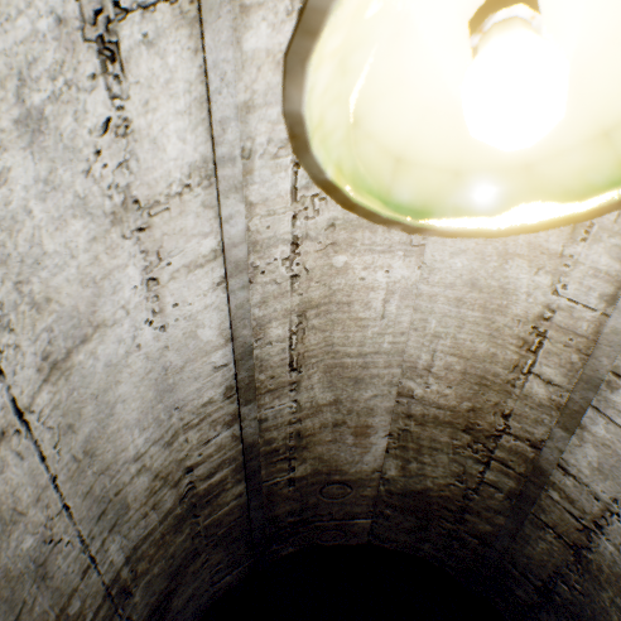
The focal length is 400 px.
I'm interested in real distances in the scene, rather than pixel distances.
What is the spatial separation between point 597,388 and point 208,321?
0.92 metres

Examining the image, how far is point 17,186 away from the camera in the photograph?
592 mm

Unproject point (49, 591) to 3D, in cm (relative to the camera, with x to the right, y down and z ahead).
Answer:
(-59, 63, 95)

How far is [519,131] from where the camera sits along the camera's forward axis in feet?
1.29

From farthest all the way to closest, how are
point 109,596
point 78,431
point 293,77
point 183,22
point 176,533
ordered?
point 176,533, point 109,596, point 78,431, point 183,22, point 293,77

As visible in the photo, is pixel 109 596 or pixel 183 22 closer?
pixel 183 22

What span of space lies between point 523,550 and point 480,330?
867 mm

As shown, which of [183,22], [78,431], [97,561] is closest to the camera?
[183,22]

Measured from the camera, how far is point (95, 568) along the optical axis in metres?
1.05

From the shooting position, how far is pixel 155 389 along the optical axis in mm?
951

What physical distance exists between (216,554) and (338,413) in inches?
28.4

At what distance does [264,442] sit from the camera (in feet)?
4.09

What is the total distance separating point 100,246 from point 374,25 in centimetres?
57

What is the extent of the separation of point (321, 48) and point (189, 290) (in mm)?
590

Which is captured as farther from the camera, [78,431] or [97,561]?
[97,561]

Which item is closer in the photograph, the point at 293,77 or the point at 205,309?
the point at 293,77

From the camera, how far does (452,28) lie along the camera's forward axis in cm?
46

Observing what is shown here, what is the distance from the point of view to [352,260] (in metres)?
0.94

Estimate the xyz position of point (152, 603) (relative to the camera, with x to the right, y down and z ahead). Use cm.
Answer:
(-50, 93, 134)

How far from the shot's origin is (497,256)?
35.5 inches

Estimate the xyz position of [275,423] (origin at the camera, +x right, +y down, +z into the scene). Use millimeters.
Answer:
(-102, 329, 1211)

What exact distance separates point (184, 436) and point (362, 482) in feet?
2.24

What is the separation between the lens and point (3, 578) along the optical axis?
0.81 m
